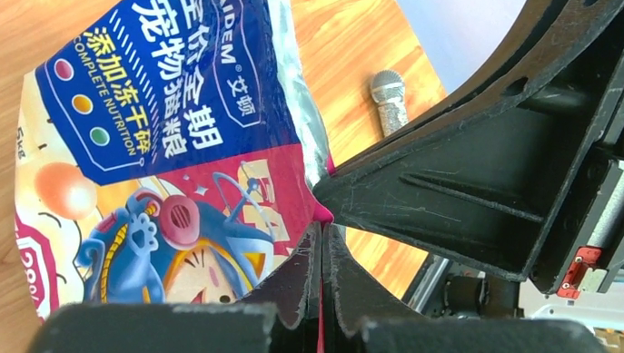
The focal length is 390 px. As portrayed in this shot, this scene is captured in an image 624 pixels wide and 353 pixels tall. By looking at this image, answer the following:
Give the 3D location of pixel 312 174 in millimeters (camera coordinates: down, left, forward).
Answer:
(-1, 0, 154)

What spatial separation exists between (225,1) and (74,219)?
17.9cm

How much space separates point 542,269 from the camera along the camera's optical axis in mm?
132

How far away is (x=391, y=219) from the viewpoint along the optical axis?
0.149 metres

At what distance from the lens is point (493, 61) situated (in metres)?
0.146

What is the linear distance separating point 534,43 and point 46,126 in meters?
0.261

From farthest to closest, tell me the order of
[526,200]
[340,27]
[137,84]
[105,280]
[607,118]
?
[340,27]
[105,280]
[137,84]
[526,200]
[607,118]

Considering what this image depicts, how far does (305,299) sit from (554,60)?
0.098 meters

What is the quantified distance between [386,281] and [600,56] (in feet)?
1.630

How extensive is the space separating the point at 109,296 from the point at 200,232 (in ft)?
0.290

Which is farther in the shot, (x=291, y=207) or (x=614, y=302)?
(x=614, y=302)

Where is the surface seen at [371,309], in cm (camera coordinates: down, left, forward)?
(2.6, -1.1, 7.5)

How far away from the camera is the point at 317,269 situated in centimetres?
10.0

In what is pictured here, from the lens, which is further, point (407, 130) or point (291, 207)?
point (291, 207)

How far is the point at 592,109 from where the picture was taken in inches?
4.47

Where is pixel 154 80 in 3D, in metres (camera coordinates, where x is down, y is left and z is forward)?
(-0.055, 0.090, 0.230)

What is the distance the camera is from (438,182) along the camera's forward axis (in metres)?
0.139

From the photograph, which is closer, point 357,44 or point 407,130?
point 407,130

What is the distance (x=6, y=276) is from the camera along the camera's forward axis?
0.319m

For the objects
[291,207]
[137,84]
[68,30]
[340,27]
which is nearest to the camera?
[291,207]

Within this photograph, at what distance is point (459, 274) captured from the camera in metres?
0.633

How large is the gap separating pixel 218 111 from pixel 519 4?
0.589m

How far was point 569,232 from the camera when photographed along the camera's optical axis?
12.3 cm
